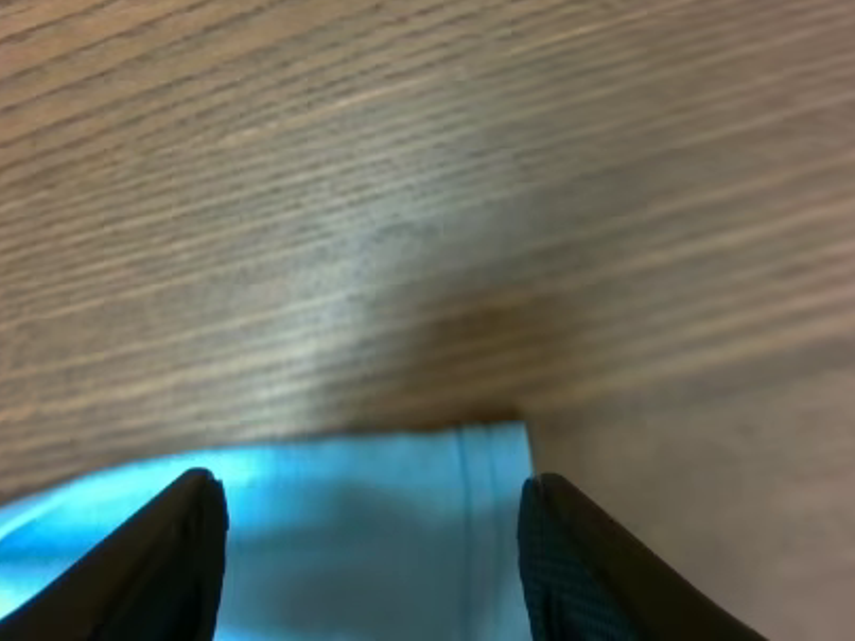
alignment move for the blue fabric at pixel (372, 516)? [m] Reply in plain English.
Adjust 0.001 m right and 0.052 m down.

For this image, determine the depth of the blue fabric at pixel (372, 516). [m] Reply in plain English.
Close to 0.163 m.

